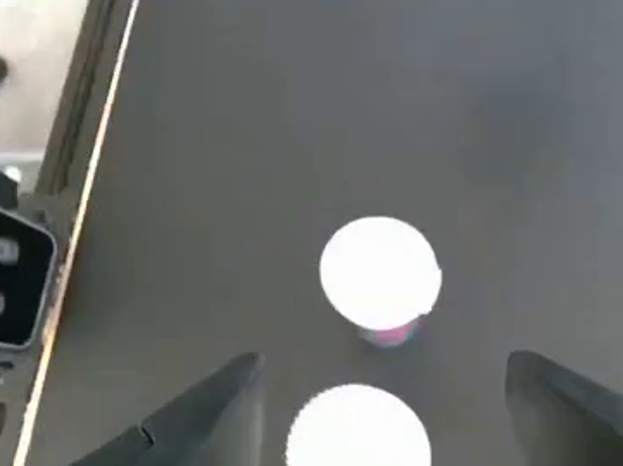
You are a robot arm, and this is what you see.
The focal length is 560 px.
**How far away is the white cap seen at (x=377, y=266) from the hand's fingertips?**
0.037 meters from the fingertips.

